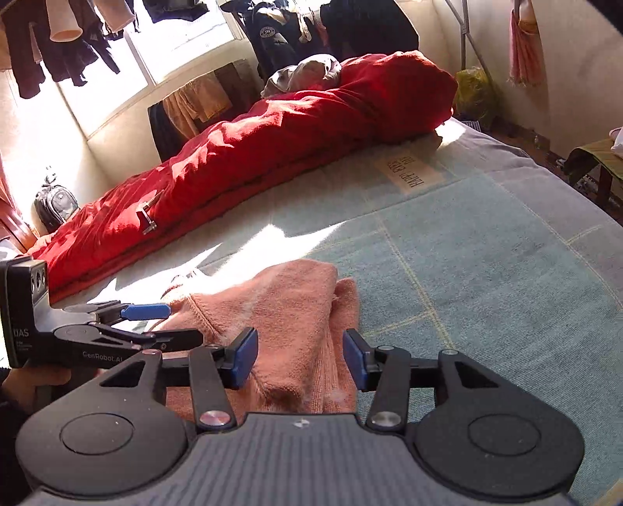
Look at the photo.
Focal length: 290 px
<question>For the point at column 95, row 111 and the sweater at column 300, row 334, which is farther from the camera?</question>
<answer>the point at column 95, row 111</answer>
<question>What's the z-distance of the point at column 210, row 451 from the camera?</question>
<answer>1.7 inches</answer>
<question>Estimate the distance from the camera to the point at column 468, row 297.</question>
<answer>9.3 inches</answer>
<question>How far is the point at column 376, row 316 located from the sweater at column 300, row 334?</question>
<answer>3.5 inches</answer>
